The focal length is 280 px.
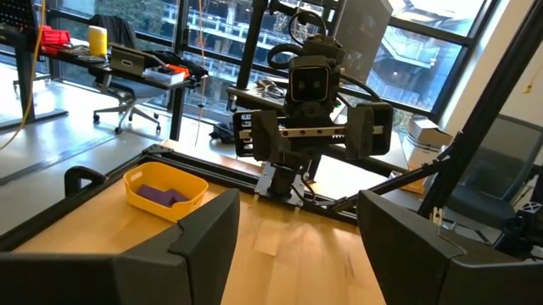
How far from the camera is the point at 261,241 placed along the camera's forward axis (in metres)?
0.565

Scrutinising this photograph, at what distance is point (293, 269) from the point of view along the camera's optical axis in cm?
51.7

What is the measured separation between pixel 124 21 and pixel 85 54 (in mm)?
1269

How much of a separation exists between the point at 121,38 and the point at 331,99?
327.1cm

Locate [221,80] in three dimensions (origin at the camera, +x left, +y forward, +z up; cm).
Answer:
(67.1, 346.4, 94.0)

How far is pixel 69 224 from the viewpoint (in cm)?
47.7

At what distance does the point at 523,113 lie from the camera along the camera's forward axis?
7.906 ft

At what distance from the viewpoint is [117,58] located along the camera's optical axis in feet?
6.207

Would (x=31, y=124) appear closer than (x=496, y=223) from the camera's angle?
No

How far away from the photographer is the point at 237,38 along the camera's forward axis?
10.903 feet

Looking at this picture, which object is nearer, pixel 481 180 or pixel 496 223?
pixel 496 223

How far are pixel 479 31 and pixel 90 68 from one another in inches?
146.45

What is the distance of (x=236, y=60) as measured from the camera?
339.0cm

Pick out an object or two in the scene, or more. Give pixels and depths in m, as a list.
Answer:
- purple block (163, 195): 0.579 m

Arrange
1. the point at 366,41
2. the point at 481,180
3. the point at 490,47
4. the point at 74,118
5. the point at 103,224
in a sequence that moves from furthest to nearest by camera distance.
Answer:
the point at 74,118 > the point at 490,47 > the point at 481,180 > the point at 366,41 > the point at 103,224

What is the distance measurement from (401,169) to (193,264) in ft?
3.495

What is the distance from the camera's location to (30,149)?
88.54 inches

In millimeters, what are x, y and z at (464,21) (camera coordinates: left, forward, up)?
(-2084, 2966, 1464)
